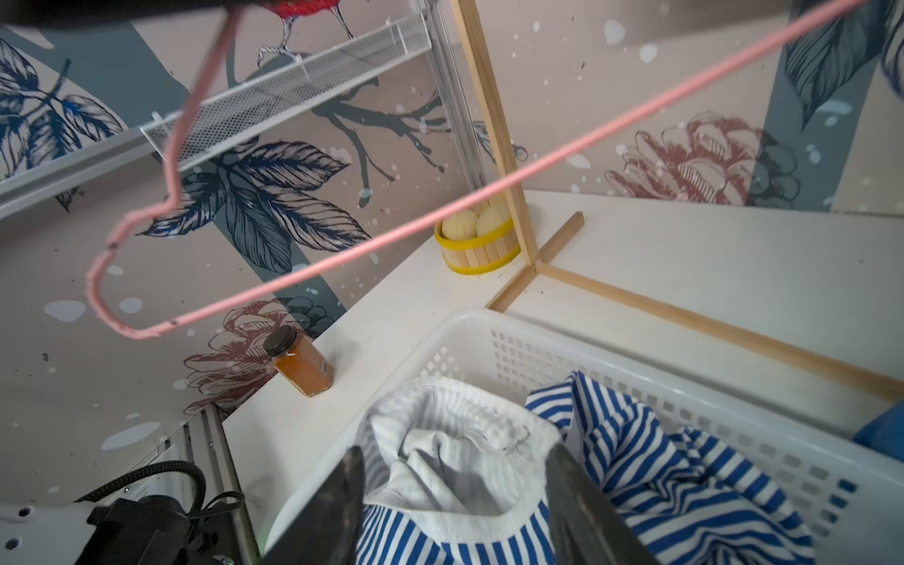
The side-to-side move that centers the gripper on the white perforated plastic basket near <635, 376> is 13.6 cm to the right.
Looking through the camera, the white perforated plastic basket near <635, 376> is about 23.9 cm away.
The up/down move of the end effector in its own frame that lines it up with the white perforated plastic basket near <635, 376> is 8.0 cm down.
